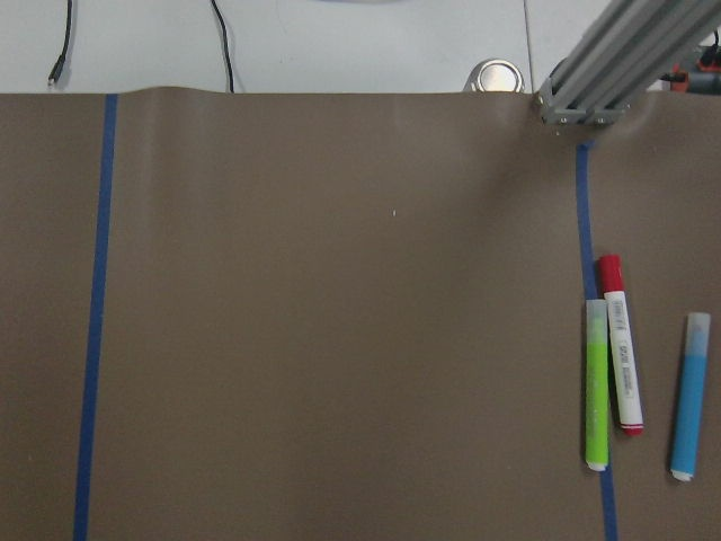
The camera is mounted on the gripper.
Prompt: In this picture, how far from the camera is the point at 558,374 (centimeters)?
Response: 42.3 centimeters

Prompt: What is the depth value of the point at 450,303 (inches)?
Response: 16.9 inches

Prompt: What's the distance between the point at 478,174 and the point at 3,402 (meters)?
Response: 0.424 meters

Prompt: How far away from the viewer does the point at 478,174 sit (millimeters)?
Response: 447 millimeters

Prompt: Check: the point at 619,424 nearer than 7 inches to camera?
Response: Nope

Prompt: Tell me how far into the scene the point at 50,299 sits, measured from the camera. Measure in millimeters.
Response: 420 millimeters

